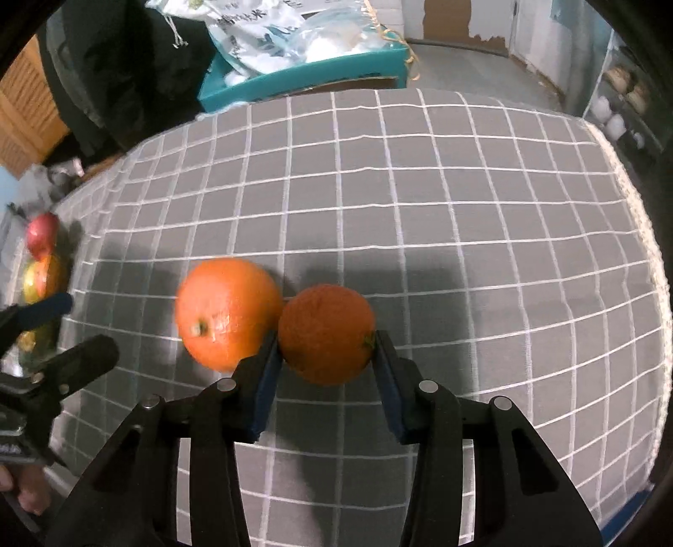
Pixel (446, 232) appears at a camera distance of 16 centimeters.
The range from the camera to pixel (181, 349) is 16 centimeters.
Pixel (208, 221) is more remote from the camera than pixel (486, 237) by 4 centimeters.
As the crow flies, pixel (446, 232) to pixel (208, 221) is 18 centimeters.
Relative to the camera, pixel (351, 155) sits at a depth of 19 centimeters.
By my estimate, pixel (131, 296) is 18 centimeters from the camera.
